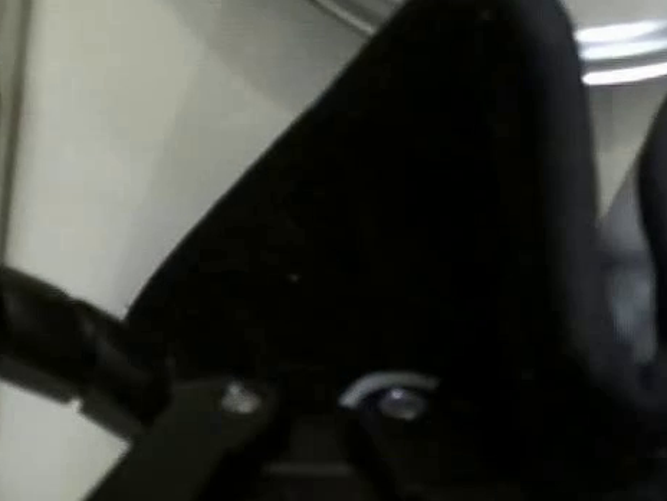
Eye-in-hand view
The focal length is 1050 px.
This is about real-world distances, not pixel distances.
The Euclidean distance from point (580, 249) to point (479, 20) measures 32 millimeters.
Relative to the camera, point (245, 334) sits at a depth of 155 millimeters.
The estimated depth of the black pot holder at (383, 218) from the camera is 141 millimeters.
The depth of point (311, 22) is 204 millimeters.
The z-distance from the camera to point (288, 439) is 122 millimeters.
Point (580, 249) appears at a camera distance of 134 millimeters.
